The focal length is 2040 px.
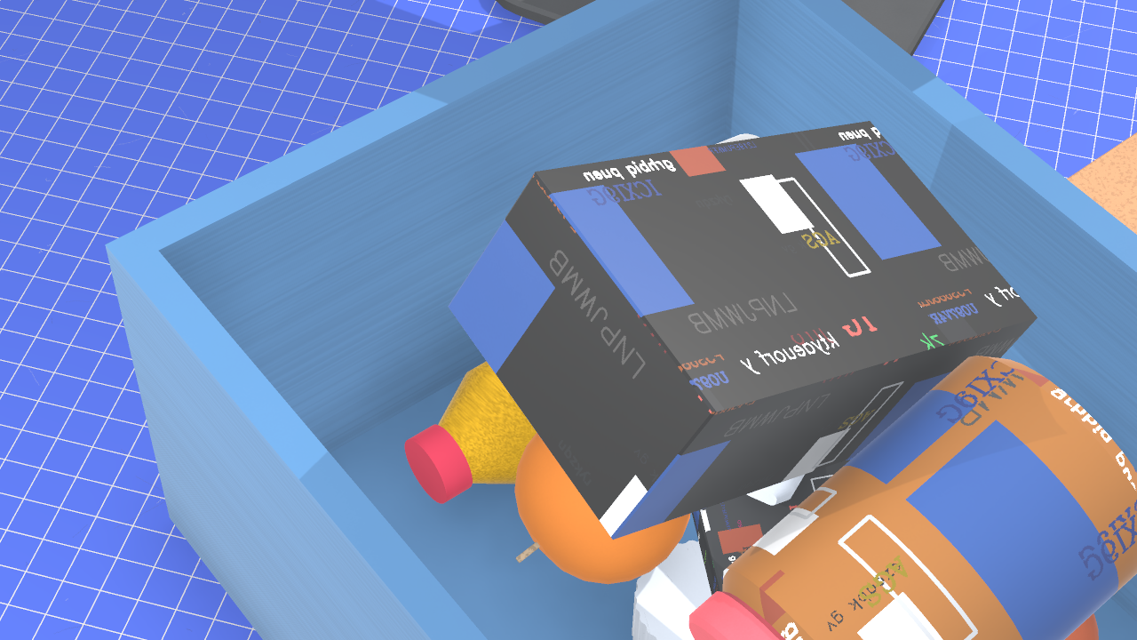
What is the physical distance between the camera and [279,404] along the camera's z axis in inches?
26.72

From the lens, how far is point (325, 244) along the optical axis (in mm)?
780

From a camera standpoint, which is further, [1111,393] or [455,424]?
[455,424]

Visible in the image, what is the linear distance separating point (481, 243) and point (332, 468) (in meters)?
0.203

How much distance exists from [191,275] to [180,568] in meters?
0.155

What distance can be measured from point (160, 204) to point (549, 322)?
1.295ft

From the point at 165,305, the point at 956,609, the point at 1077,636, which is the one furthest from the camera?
the point at 1077,636

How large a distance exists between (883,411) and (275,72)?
1.496 feet

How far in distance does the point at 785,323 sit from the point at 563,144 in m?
0.227

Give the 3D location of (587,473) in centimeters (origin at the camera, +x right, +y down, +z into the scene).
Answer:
(0.6, 4.7, 62.8)

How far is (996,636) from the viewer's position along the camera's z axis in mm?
622

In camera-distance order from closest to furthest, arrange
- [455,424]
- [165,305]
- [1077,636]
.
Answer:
[165,305]
[1077,636]
[455,424]

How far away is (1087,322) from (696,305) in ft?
0.687

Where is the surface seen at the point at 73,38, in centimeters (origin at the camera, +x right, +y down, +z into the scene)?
(-25.4, -14.4, 104.6)

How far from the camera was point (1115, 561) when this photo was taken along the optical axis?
2.087 ft

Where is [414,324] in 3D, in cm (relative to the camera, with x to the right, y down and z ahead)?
(-6.4, 0.2, 85.2)

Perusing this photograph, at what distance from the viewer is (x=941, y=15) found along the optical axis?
3.502 feet

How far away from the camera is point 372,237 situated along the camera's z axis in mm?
796

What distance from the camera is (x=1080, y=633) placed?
2.500 feet

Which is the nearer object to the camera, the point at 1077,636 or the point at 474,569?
the point at 1077,636

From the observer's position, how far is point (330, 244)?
0.782m

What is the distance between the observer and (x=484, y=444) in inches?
32.55
